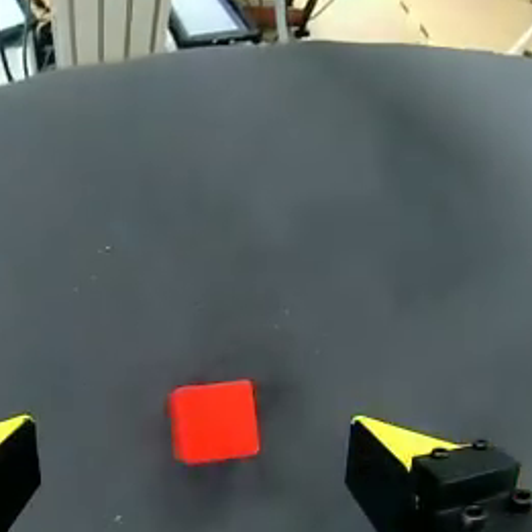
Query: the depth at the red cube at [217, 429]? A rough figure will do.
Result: 16 cm.
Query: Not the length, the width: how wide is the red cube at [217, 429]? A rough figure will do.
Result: 3 cm.
